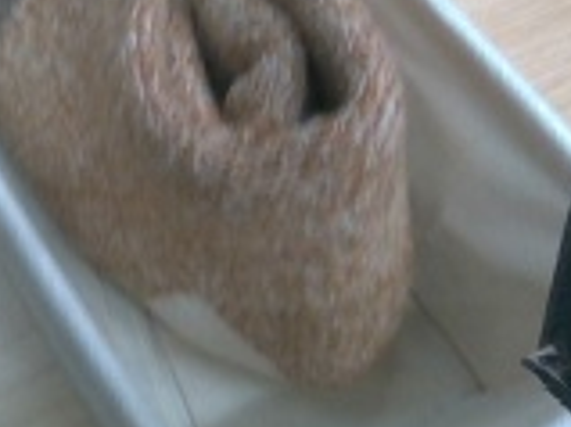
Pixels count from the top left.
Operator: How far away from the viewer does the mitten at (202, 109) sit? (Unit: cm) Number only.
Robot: 15.7
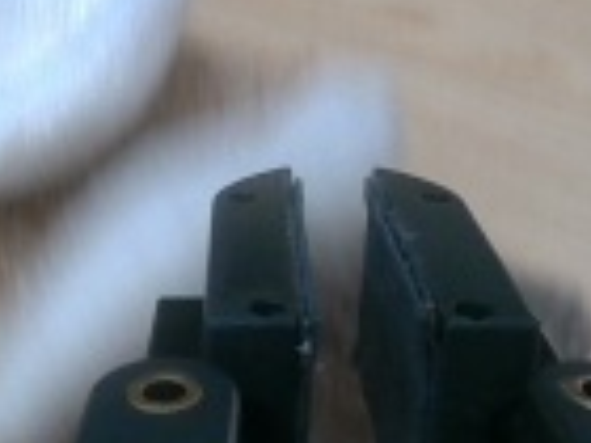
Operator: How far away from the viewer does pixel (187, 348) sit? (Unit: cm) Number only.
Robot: 8.4
